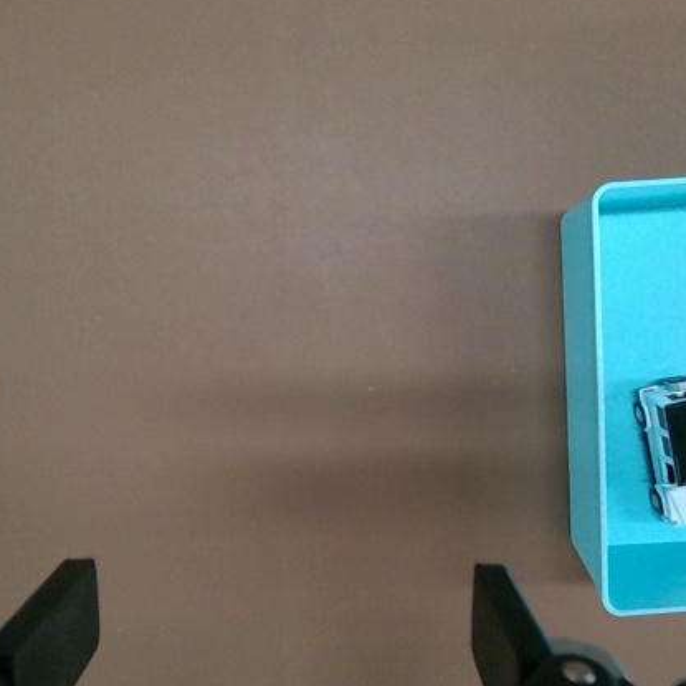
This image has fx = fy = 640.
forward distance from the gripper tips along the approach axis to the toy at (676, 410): 33.6 cm
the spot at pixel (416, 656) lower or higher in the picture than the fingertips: lower
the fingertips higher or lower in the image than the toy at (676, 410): lower
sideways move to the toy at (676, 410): right 28.6 cm
